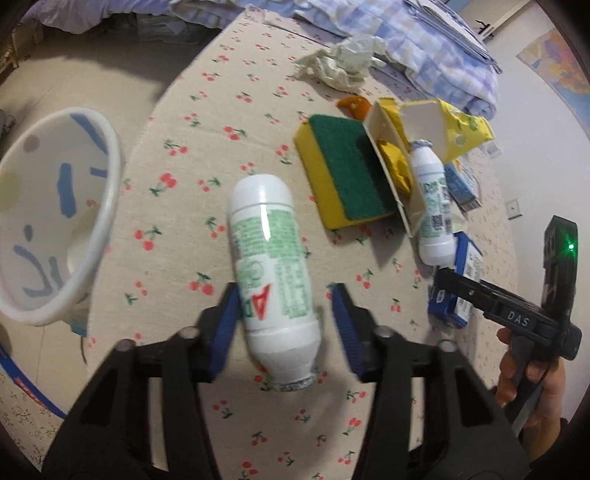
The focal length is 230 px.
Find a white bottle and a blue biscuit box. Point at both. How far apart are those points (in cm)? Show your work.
White bottle: pixel (283, 334), depth ~ 9.6 cm
Blue biscuit box: pixel (451, 309), depth ~ 16.3 cm
Difference across the image ~ 16.0 cm
Depth difference = 16.3 - 9.6 = 6.7 cm
Distance = sqrt(difference across the image**2 + depth difference**2) = sqrt(16.0**2 + 6.7**2) = 17.3 cm
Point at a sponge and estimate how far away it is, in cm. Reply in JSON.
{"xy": [349, 184], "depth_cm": 14.6}
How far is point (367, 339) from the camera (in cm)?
7.5
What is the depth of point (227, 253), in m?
0.13
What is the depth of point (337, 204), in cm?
14.4
